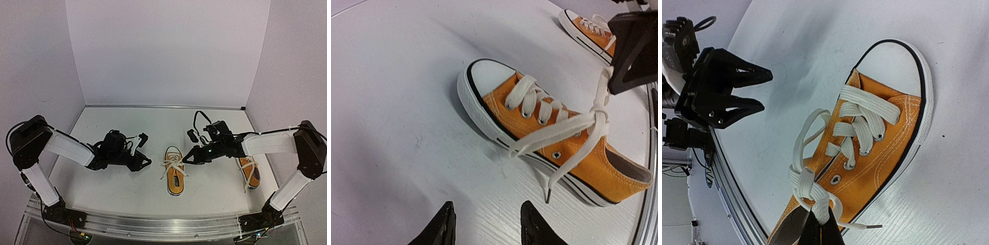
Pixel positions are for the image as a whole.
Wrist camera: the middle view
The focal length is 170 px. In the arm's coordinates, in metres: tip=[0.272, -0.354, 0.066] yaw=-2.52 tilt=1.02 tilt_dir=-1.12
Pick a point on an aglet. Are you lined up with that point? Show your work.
Aglet: pixel (548, 196)
Spot straight below the gripper: (473, 210)
Gap right in the image ~ 0.082 m
Gap up in the image ~ 0.013 m
Image right, in the arm's axes = (cos(yaw), sin(yaw)) = (cos(-2.52), sin(-2.52)) = (-0.813, -0.582)
Image up, in the arm's axes = (-sin(yaw), cos(yaw)) = (0.582, -0.813)
Move = gap right * image right + gap up * image up = 0.082 * (-0.813, -0.582) + 0.013 * (0.582, -0.813) = (-0.059, -0.058) m
Goal = tip + move = (0.272, -0.354) + (-0.059, -0.058) = (0.213, -0.412) m
Length of the move = sqrt((-0.059)**2 + (-0.058)**2) = 0.083 m
Lined up (within 0.02 m)? 0.083 >= 0.02, so no
